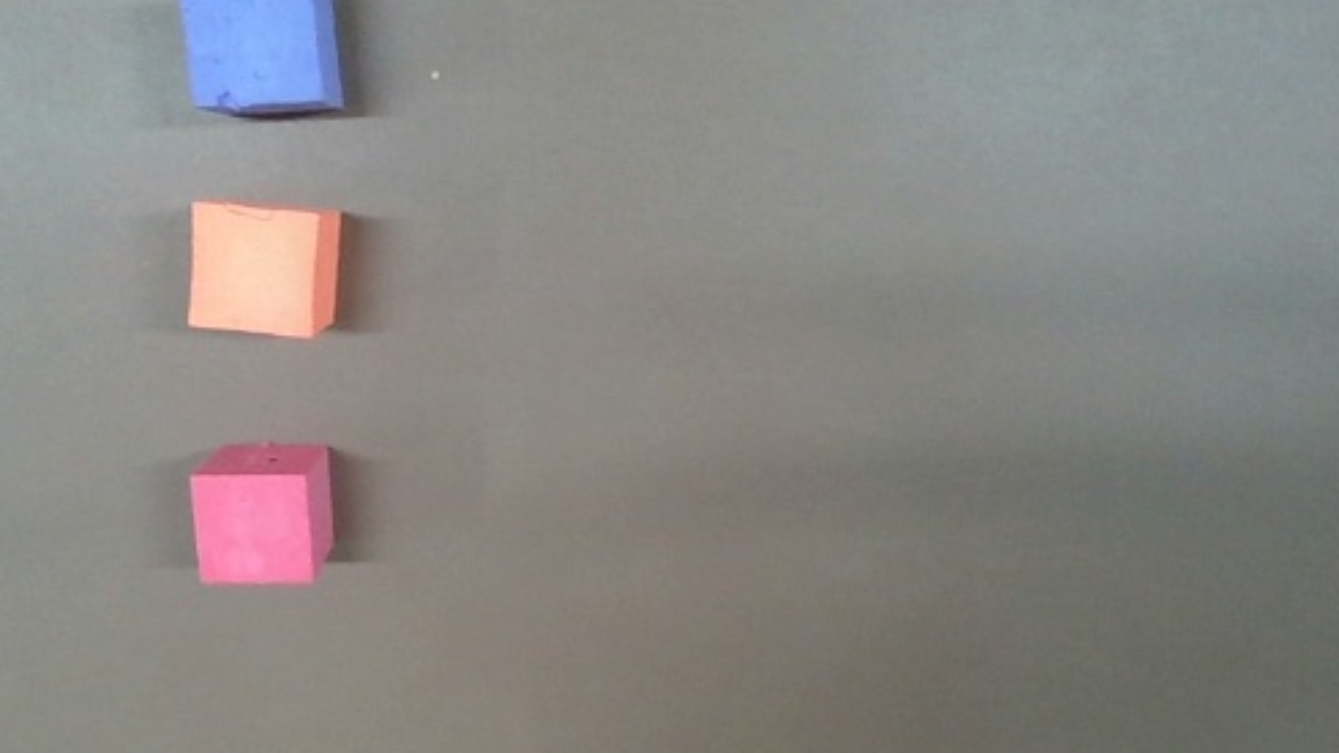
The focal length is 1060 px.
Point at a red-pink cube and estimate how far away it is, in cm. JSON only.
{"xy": [260, 495], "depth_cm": 54.1}
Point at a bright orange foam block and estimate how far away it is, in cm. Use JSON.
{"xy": [260, 260], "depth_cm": 51.1}
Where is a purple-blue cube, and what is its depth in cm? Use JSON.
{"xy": [260, 28], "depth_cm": 48.4}
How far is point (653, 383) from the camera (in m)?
0.585
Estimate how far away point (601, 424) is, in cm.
59.1
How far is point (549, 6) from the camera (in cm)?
53.6
